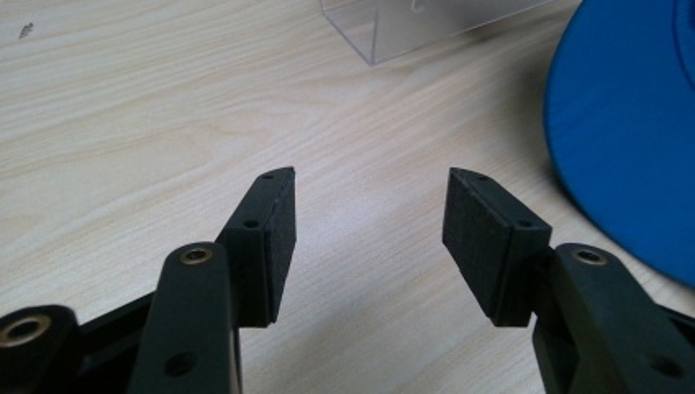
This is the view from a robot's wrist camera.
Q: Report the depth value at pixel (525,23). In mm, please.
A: Approximately 242 mm.
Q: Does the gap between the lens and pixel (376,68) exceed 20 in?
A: No.
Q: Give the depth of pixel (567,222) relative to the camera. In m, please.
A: Its depth is about 0.160 m.
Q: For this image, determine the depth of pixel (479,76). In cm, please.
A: Close to 21.0 cm.
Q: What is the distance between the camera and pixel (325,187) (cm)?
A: Roughly 16.4 cm from the viewpoint.
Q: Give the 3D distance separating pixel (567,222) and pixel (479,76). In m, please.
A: That's roughly 0.100 m.
